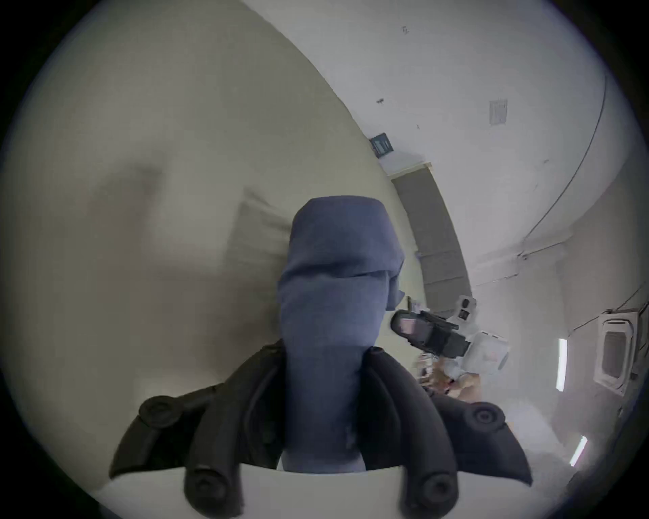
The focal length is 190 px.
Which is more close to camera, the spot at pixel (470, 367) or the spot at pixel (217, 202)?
spot at pixel (217, 202)

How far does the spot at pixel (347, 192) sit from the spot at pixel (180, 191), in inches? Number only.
11.8

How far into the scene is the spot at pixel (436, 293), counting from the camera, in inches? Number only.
36.7

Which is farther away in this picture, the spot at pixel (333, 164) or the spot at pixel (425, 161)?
spot at pixel (425, 161)

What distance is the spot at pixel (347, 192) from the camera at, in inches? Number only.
13.5

